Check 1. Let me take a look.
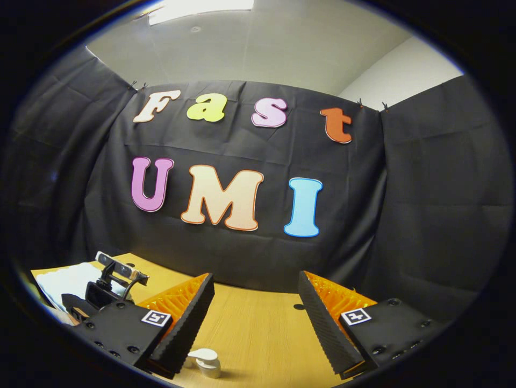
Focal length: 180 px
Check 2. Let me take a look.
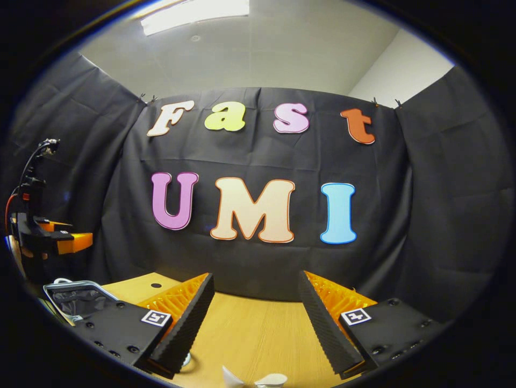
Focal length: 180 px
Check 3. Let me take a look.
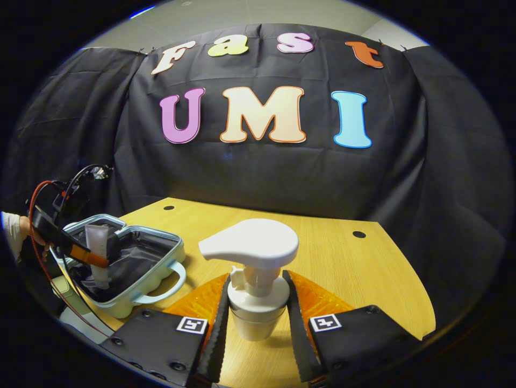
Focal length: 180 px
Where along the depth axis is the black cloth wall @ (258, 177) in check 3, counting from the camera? 787 millimeters.
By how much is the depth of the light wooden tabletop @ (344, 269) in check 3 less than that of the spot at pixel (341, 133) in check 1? 534 millimeters.
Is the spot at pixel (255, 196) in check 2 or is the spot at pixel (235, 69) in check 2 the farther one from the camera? The spot at pixel (235, 69) in check 2.
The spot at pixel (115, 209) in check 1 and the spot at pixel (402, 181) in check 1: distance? 1715 millimeters.
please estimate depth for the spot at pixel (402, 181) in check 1 706 millimeters.
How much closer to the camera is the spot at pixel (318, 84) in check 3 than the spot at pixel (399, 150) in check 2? 148 millimeters.
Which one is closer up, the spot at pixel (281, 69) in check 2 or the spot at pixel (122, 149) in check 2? The spot at pixel (122, 149) in check 2.
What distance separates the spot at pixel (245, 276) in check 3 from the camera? 91 millimeters.
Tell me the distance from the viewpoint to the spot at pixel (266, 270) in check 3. 82 millimeters.
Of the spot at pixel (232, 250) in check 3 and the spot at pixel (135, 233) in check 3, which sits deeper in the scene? The spot at pixel (135, 233) in check 3.
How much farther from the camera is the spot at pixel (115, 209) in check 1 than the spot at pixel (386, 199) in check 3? 137 millimeters.
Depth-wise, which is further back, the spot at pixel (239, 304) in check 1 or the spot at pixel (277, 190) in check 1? The spot at pixel (277, 190) in check 1.
